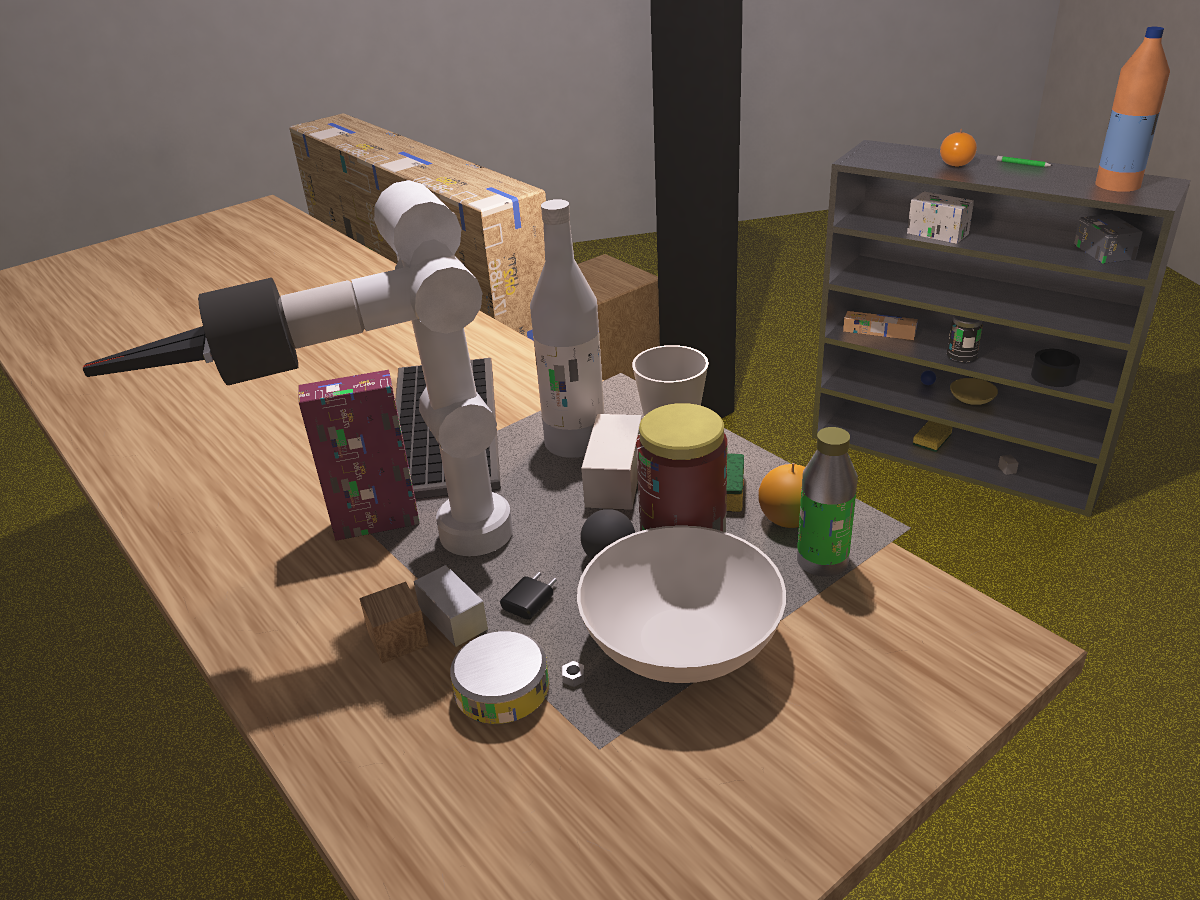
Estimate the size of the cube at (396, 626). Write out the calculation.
Real size: about 6.3 cm
Edges: (383, 590), (406, 653)
Size in pixels = sqrt((406 - 383)^2 + (653 - 590)^2) = 67 px
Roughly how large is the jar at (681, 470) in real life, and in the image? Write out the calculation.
Real size: about 12.0 cm
Edges: (681, 403), (681, 524)
Size in pixels = 524 - 403 = 121 px
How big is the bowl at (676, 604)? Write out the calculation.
Real size: about 18.7 cm
Edges: (578, 604), (785, 604)
Size in pixels = 785 - 578 = 207 px
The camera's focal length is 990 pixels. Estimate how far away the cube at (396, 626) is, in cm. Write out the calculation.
Depth = focal length * real size / size in pixels = 990 * 6.3 / 67 = 93.1 cm
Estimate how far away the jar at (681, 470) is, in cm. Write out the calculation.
Depth = focal length * real size / size in pixels = 990 * 12.0 / 121 = 98.2 cm
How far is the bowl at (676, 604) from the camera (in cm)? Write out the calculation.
Depth = focal length * real size / size in pixels = 990 * 18.7 / 207 = 89.4 cm
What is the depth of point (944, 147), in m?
2.221
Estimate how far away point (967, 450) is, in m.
2.618
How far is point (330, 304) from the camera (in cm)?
82.7
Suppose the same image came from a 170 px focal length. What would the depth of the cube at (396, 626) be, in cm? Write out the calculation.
Depth = focal length * real size / size in pixels = 170 * 6.3 / 67 = 16.0 cm
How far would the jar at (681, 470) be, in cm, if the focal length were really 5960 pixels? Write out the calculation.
Depth = focal length * real size / size in pixels = 5960 * 12.0 / 121 = 591.1 cm
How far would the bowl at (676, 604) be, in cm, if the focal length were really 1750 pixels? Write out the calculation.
Depth = focal length * real size / size in pixels = 1750 * 18.7 / 207 = 158.1 cm
